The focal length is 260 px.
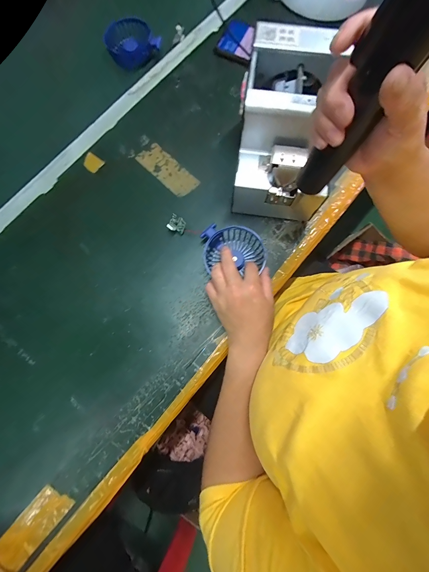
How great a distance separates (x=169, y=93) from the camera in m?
0.462

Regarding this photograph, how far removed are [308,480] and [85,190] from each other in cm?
47.8

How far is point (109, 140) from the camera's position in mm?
434

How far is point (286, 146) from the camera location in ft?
1.078

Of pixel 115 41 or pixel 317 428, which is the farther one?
pixel 115 41

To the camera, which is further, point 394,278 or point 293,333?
point 293,333

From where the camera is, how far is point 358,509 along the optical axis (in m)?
0.177

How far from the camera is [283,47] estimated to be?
0.293 m

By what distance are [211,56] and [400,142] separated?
0.435 metres

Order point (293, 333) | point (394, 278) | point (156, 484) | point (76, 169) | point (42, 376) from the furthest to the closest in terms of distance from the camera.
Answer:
point (156, 484), point (76, 169), point (42, 376), point (293, 333), point (394, 278)

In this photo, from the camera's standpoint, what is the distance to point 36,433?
356 millimetres

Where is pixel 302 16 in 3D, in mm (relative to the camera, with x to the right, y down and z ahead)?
(164, -503, 478)

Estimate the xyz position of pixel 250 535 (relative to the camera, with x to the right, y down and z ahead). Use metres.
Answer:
(0.033, 0.229, 0.235)

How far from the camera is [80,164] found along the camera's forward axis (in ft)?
1.413

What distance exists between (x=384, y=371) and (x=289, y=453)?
0.110m

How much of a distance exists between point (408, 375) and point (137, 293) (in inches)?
13.40

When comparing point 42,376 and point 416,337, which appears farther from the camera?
point 42,376

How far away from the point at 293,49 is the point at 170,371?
1.416ft

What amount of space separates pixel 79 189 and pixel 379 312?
460mm

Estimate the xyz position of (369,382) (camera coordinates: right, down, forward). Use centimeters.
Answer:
(13.8, 8.5, 22.7)

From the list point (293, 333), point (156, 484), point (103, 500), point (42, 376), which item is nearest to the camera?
point (293, 333)

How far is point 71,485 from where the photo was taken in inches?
13.54

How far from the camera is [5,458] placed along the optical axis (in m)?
0.348
